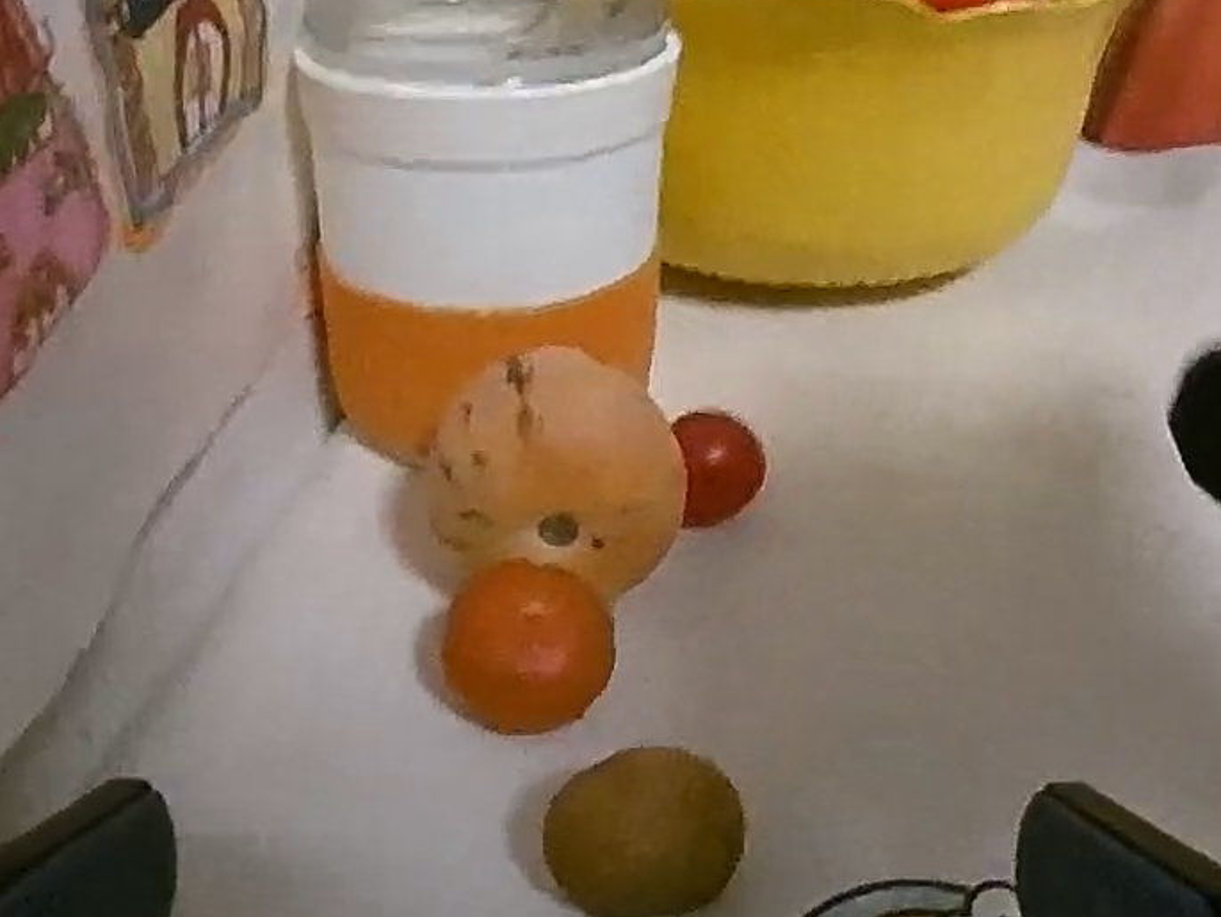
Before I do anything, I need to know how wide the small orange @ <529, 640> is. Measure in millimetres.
About 30 millimeters across.

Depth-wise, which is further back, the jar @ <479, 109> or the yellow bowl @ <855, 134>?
The yellow bowl is more distant.

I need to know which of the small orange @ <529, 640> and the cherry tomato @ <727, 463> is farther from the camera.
Looks like the cherry tomato.

